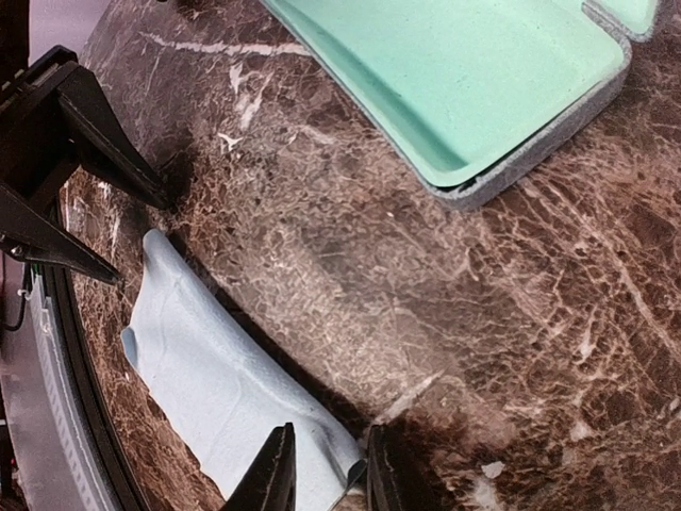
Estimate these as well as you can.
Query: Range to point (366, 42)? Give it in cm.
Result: 11.4 centimeters
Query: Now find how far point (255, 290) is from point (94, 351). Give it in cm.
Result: 16.2 centimeters
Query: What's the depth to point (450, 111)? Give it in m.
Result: 0.095 meters
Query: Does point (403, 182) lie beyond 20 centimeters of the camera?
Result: no
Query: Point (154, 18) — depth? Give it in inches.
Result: 9.5 inches
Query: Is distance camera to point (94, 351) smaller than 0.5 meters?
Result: yes
